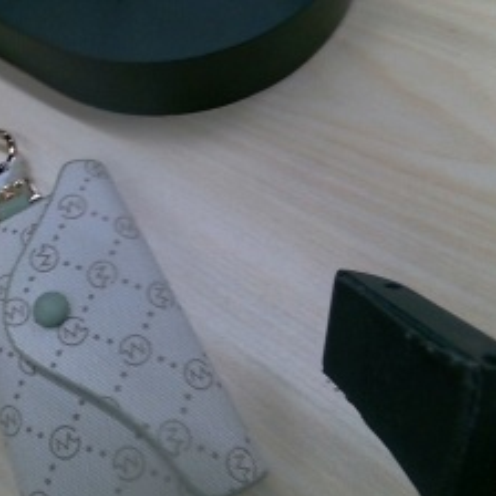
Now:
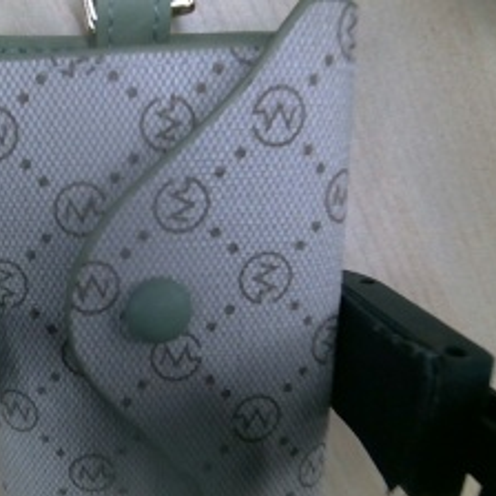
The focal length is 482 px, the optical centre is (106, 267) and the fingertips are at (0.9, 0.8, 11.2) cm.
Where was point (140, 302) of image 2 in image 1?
[39, 308]
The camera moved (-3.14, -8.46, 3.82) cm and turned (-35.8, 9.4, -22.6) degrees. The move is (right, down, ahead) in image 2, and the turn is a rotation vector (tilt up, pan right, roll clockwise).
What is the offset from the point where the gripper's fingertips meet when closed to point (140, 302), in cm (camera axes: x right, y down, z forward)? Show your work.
Same point in image 1: (39, 308)
Lens distortion: small
Without the rotation = (39, 308) rotated by (35.8, -9.4, 22.6) degrees = (-9, -77)
Disparity in y = -77 - 302 = -379 px
Pixels from centre = -77 - 267 = -344 px
Depth = (focal length · move down - pixels from centre · move ahead) / disparity = (482 · (-8.46) - (-344) · 3.82) / (-379) = (-4077.72 - (-1314.08)) / (-379) = -2763.64 / (-379) = 7.3 cm
Right of the camera = (x - centre x) · depth / focal length = (140 - 106) · 7.3 / 482 = 0.5 cm
Down from the camera = (y - centre y) · depth / focal length = (302 - 267) · 7.3 / 482 = 0.5 cm
Offset = (right, down, depth) - fingertips = (0.5, 0.5, 7.3) - (0.9, 0.8, 11.2) = (-0.4, -0.3, -3.9) cm
Would closing now pinch that exact spot? maybe
